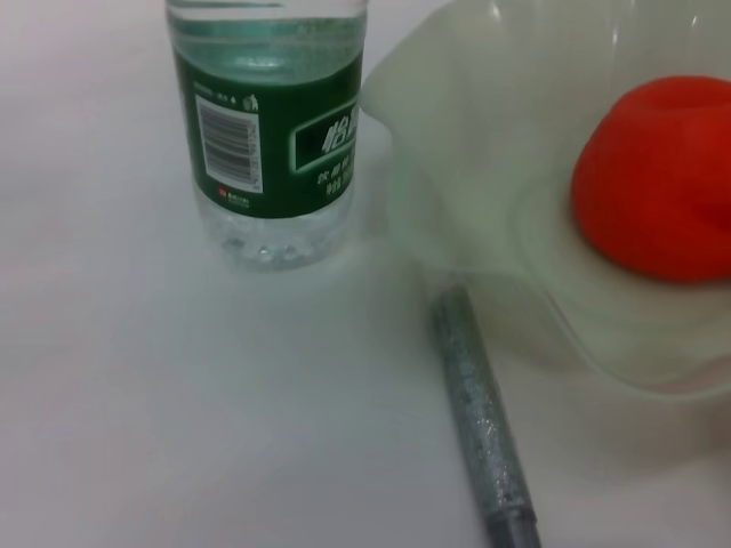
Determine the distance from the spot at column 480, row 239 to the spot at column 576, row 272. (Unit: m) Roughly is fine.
0.04 meters
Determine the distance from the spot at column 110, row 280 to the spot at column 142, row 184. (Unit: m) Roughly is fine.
0.05 meters
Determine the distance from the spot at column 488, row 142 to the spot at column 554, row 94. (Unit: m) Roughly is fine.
0.04 meters
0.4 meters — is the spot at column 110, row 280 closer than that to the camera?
Yes
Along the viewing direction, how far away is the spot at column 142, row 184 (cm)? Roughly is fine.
28 centimeters
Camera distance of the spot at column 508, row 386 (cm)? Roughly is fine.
23 centimeters
